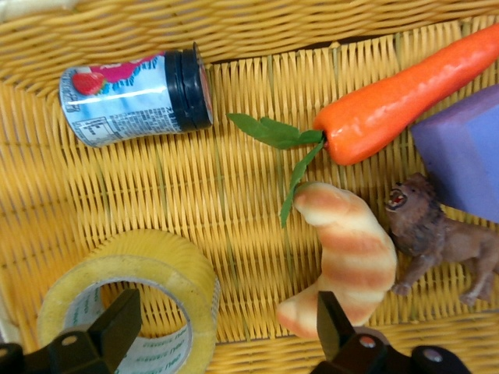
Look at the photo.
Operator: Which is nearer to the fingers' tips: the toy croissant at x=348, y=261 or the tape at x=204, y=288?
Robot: tape
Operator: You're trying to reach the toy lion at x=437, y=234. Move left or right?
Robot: right
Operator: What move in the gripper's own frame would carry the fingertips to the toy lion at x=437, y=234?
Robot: 13.2 cm right, then 2.6 cm up, then 3.3 cm forward
